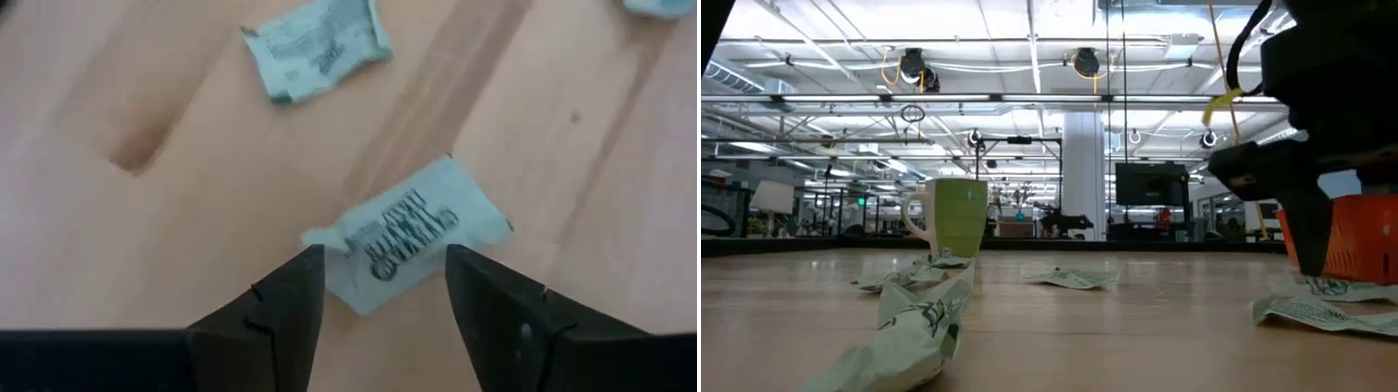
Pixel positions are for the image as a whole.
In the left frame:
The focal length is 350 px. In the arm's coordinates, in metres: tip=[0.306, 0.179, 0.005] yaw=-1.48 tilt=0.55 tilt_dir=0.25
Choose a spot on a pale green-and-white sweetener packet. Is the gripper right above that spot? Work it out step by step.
Pale green-and-white sweetener packet: pixel (409, 237)
Where the gripper would land: (385, 258)
Gap right in the picture ≈ 0.009 m
Gap up in the picture ≈ 0.007 m
Picture right, in the arm's axes = (cos(yaw), sin(yaw)) = (cos(-1.48), sin(-1.48)) = (0.091, -0.996)
Picture up, in the arm's axes = (-sin(yaw), cos(yaw)) = (0.996, 0.091)
Move = gap right × picture right + gap up × picture up = 0.009 × (0.091, -0.996) + 0.007 × (0.996, 0.091) = (0.008, -0.008) m
New position = tip + move = (0.306, 0.179) + (0.008, -0.008) = (0.314, 0.171) m
Distance to move = √(0.008² + (-0.008)²) = 0.011 m
Lined up (within 0.02 m)? 0.011 < 0.02, so yes
